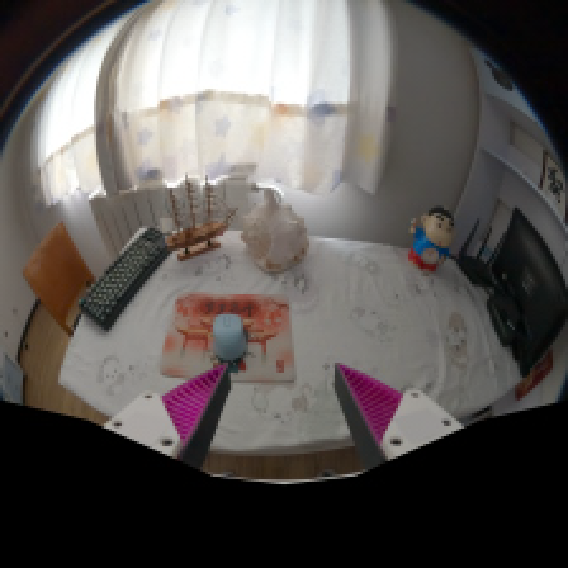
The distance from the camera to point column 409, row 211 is 82 centimeters.
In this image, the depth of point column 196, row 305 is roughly 47 centimeters.
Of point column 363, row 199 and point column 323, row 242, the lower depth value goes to point column 323, row 242.
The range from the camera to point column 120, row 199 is 71 centimeters.
